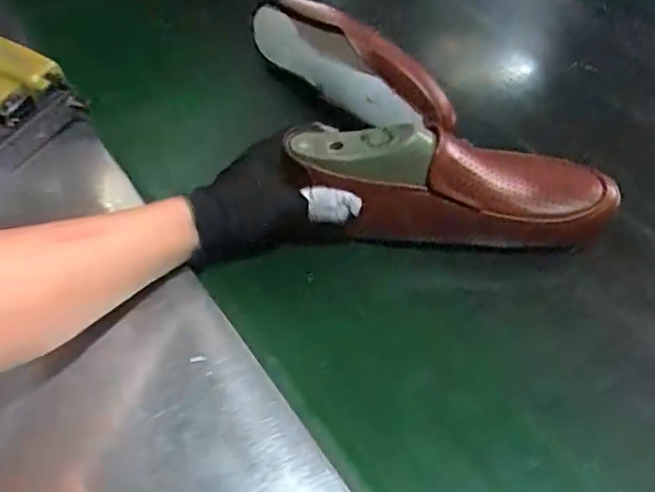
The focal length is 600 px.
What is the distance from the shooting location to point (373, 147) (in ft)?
1.568

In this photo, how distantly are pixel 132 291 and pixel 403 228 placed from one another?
0.735 feet

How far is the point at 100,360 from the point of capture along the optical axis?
43.0 centimetres

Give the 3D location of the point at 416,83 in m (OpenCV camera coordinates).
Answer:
(0.080, -0.146, 0.538)

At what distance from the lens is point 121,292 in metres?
0.412

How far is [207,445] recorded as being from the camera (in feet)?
1.283

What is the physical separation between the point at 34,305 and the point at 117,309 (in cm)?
8.1

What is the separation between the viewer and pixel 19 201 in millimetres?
526

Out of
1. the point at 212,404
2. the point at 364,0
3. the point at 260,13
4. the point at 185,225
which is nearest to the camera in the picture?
the point at 212,404

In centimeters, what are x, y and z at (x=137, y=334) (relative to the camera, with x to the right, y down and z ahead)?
(-14.0, 6.5, 44.2)

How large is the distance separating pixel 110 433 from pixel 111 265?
0.111 m

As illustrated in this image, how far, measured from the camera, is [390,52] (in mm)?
525

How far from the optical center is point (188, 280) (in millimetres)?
470

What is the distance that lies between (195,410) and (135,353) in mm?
67

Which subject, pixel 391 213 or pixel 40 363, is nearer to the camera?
pixel 40 363

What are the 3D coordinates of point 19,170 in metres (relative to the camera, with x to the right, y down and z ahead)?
(-0.277, -0.068, 0.538)

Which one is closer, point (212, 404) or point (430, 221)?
point (212, 404)

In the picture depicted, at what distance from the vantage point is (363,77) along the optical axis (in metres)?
0.562

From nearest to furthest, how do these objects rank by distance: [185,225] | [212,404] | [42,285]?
[42,285]
[212,404]
[185,225]

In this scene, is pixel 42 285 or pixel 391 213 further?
pixel 391 213

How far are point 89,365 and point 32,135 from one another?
0.247 metres

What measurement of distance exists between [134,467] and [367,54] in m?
0.382

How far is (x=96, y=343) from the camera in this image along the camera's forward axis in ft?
1.435
